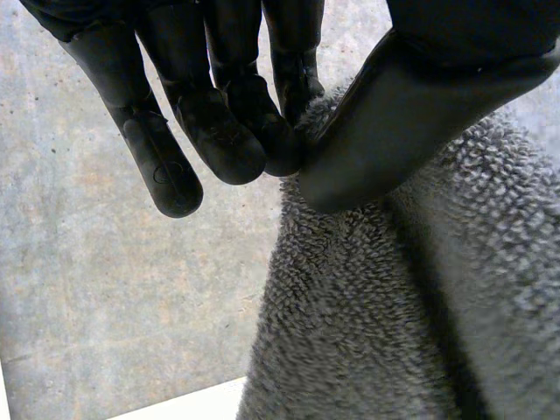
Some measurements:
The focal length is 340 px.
> How far is it from the spot at pixel 15,16 over to the spot at pixel 64,134? (in centimeters)
21.2 cm
> How far does the camera sit from the spot at pixel 203,407? (in centimeters)
About 56.2 cm.
> Estimate the distance from the camera to the spot at pixel 63,141. (in centimeters)
About 59.0 cm from the camera.
> From this vantage point, how far off is the spot at pixel 60,113? (in centimeters)
I'd estimate 59.1 cm.
> what depth is the spot at pixel 217,238 at
(in centimeters)
The spot at pixel 217,238 sits about 64.9 cm away.
> Give the depth of the spot at pixel 15,16 relative to the camera. (in centimeters)
That's 58.1 cm.
> depth of the spot at pixel 96,115
(in centimeters)
The camera is 60.7 cm from the spot at pixel 96,115.
> Give me the range from the camera to the spot at pixel 64,134. (in centimeters)
About 59.1 cm.
